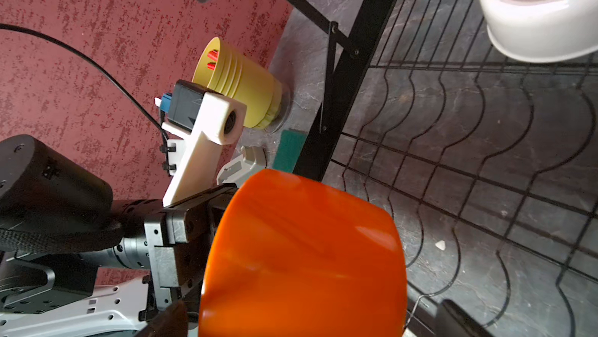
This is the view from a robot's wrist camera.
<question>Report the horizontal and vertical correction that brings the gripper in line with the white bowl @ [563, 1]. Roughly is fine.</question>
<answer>16 centimetres right; 10 centimetres up</answer>
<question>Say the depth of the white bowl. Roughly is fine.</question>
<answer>16 centimetres</answer>
